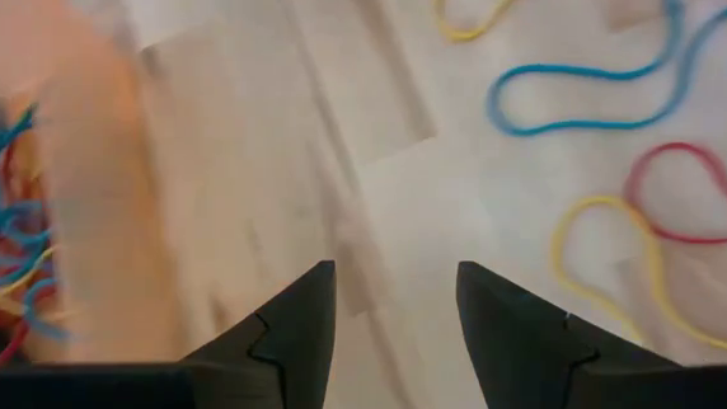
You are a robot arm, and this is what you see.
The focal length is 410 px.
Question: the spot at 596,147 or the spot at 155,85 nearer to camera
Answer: the spot at 596,147

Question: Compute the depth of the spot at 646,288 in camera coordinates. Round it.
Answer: 17 cm

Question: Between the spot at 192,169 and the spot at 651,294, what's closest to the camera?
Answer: the spot at 651,294

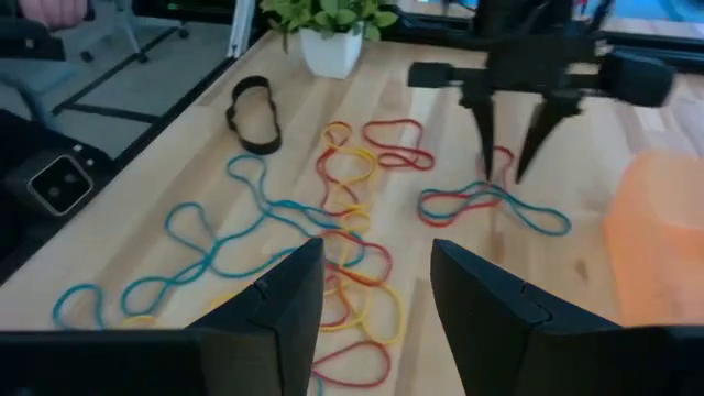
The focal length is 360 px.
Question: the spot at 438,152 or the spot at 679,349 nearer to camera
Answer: the spot at 679,349

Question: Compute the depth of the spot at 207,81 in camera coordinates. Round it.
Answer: 50 cm

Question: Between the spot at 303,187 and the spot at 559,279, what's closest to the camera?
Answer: the spot at 559,279

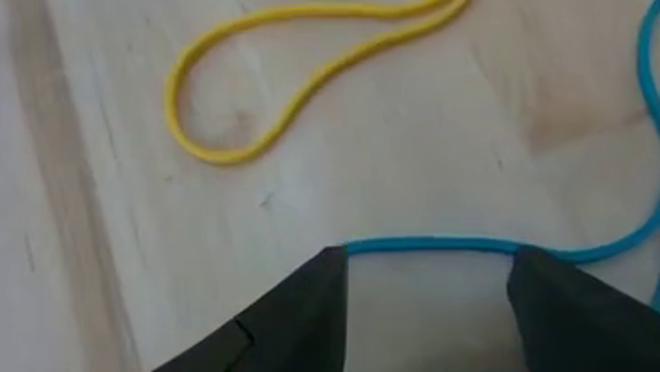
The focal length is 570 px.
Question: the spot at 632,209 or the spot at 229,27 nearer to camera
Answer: the spot at 632,209

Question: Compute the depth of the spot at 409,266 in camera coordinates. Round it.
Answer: 11 cm

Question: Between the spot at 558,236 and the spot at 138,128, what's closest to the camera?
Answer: the spot at 558,236

